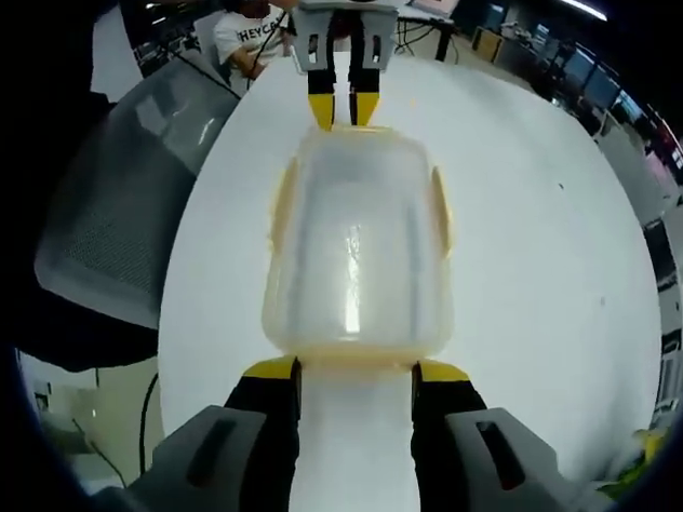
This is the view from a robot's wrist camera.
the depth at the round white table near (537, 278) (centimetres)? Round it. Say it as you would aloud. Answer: nineteen centimetres
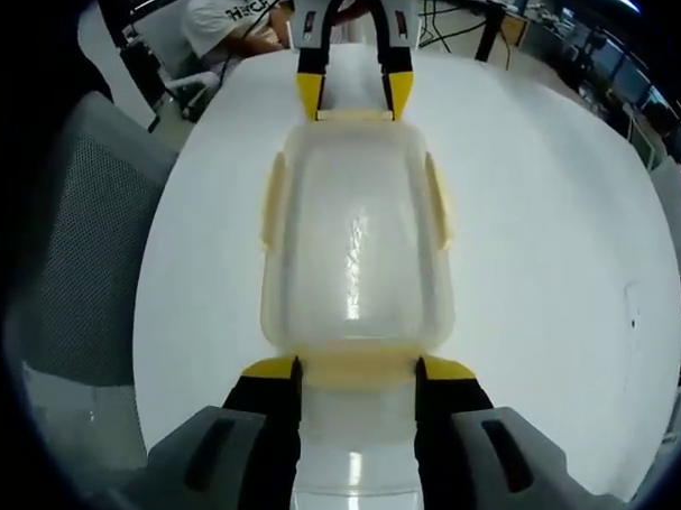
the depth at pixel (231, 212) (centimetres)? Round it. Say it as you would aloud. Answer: nineteen centimetres
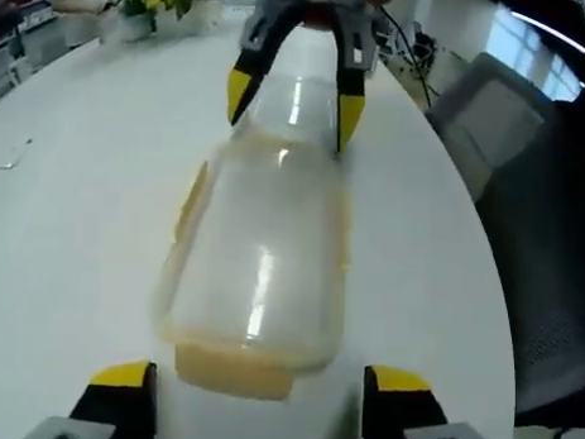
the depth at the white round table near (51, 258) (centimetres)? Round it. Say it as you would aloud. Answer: fourteen centimetres
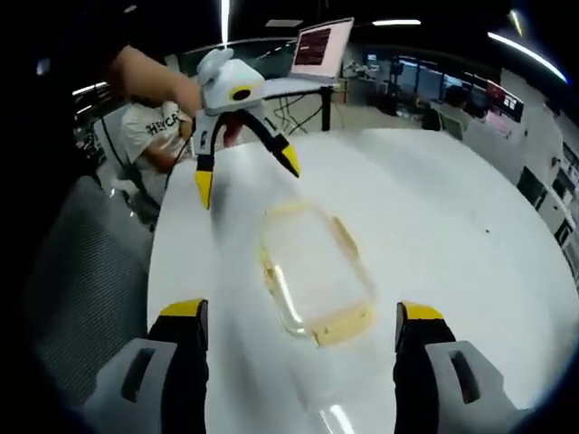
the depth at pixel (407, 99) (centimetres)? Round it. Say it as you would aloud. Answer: three hundred twenty-seven centimetres
